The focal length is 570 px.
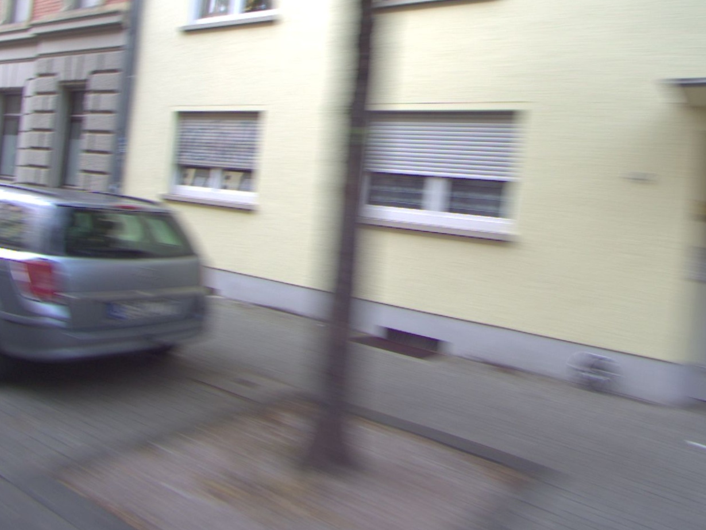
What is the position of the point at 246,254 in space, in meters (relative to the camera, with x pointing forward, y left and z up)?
(9.10, 1.63, 0.15)

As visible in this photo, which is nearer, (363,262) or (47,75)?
(363,262)

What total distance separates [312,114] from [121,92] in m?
4.71

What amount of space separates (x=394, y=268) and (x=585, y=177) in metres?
2.65

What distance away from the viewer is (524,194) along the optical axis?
6.30 meters

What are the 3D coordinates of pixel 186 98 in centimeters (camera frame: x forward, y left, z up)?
(1008, 281, 275)

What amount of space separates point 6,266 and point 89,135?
310 inches

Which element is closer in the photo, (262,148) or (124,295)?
(124,295)

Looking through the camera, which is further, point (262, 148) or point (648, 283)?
point (262, 148)

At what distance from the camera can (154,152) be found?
10564 millimetres

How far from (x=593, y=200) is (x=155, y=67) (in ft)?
26.9

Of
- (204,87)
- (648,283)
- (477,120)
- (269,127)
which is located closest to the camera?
(648,283)

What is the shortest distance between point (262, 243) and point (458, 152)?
3.47 meters

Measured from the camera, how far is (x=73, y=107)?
41.3 feet

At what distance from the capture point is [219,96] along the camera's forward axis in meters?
9.58

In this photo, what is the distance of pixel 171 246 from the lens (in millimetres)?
5143

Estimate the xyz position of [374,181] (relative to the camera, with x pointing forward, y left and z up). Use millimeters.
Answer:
(3249, -127, 459)

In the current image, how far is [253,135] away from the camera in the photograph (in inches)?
361

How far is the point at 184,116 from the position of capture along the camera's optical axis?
10.2m

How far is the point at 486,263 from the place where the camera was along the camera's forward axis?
6.58 metres

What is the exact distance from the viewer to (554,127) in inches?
240

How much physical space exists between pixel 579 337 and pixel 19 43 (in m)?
13.8

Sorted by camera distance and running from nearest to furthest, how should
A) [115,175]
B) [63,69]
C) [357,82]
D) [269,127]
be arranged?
[357,82], [269,127], [115,175], [63,69]
